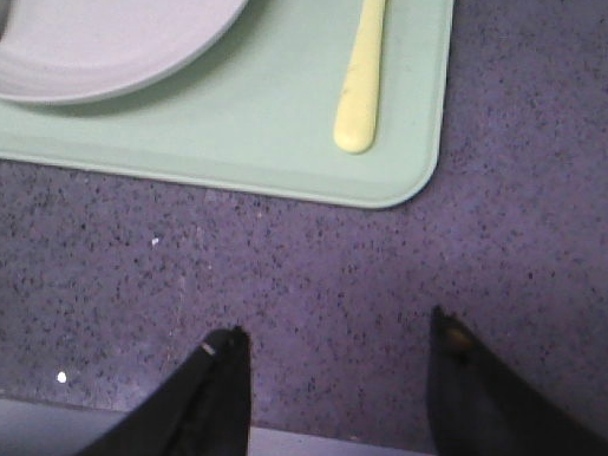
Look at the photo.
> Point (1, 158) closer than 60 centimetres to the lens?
yes
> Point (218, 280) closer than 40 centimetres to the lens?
yes
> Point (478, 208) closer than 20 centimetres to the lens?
no
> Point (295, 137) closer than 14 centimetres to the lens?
no
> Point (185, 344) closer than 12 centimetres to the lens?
no
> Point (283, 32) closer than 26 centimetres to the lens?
no
